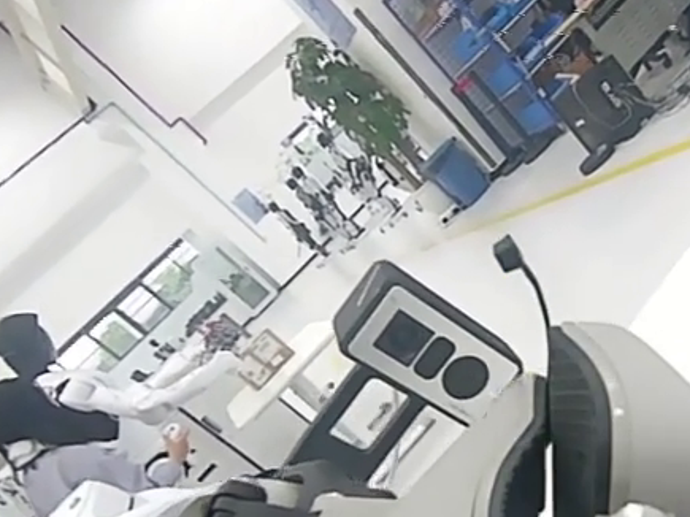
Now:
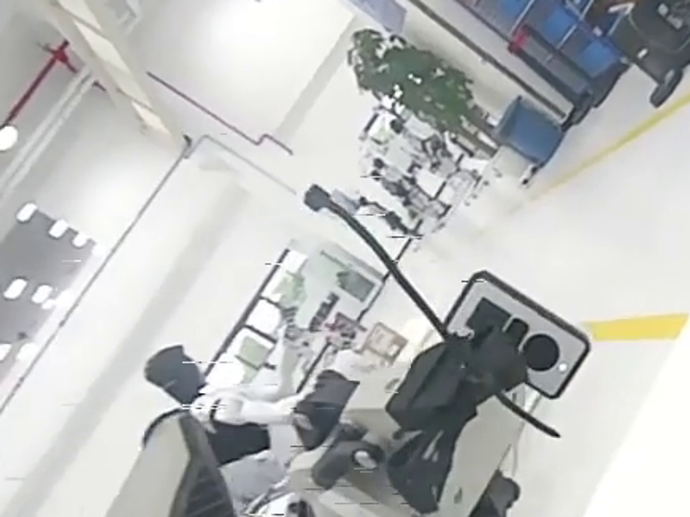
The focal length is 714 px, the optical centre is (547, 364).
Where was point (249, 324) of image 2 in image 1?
[120, 309]
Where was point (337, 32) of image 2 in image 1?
[280, 34]
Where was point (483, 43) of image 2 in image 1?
[427, 78]
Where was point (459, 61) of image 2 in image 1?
[400, 90]
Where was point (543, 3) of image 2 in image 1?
[493, 55]
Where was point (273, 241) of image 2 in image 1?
[166, 228]
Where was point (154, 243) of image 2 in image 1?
[29, 203]
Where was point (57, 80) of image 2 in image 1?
out of view
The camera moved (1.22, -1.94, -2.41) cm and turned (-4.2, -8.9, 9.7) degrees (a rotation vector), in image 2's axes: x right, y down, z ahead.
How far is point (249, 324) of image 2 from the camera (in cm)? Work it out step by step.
In image 1: (120, 309)
Lens distortion: small
Corrected for the turn = (120, 309) rotated by (4.2, 8.9, -9.7) degrees = (250, 321)
Parallax in y = 321 - 324 = -3 px, too small to triangulate
Depth ≈ 645.2 cm
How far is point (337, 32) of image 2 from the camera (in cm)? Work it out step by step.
In image 1: (280, 34)
Lens distortion: small
Corrected for the turn = (280, 34) rotated by (4.2, 8.9, -9.7) degrees = (339, 28)
Parallax in y = 28 - 32 = -4 px, too small to triangulate
Depth ≈ 648.6 cm
